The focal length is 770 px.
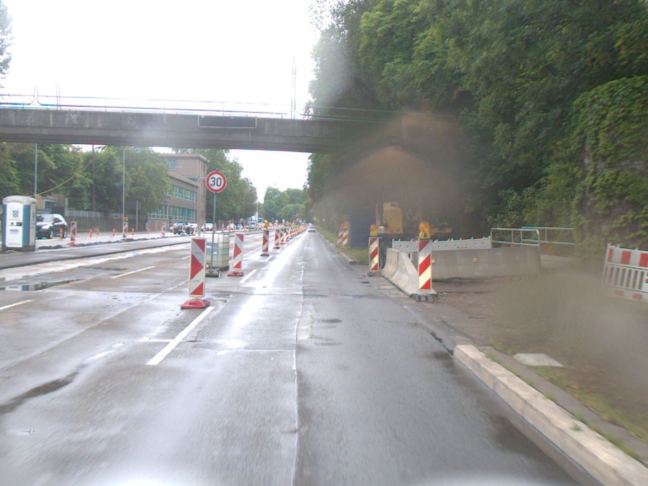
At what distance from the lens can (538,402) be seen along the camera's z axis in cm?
642

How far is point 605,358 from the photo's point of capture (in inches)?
350

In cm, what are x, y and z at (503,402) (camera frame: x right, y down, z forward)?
(165, 140, 716)

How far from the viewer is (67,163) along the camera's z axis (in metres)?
76.8

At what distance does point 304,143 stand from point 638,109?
19944mm

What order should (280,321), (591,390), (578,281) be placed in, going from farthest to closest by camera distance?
(578,281), (280,321), (591,390)

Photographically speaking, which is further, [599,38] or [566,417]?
[599,38]

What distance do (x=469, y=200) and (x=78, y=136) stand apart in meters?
16.7

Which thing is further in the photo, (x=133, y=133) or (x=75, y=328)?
(x=133, y=133)

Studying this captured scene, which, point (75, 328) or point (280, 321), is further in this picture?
point (280, 321)

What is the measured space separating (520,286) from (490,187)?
15174mm

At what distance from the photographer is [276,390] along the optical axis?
23.7ft

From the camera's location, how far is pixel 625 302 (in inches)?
548

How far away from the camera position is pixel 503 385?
290 inches

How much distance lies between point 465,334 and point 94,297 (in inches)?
309

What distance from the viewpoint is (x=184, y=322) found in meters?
11.9

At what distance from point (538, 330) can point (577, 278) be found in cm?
652

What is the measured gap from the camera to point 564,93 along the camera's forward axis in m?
18.5

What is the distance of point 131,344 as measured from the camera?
385 inches

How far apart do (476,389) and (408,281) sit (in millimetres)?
11283

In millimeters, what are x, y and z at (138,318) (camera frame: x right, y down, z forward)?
(-2978, 1145, 12440)

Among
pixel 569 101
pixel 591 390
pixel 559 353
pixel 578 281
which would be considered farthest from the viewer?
pixel 569 101

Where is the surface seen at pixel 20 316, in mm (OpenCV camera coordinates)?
(-4814, 1107, 12273)
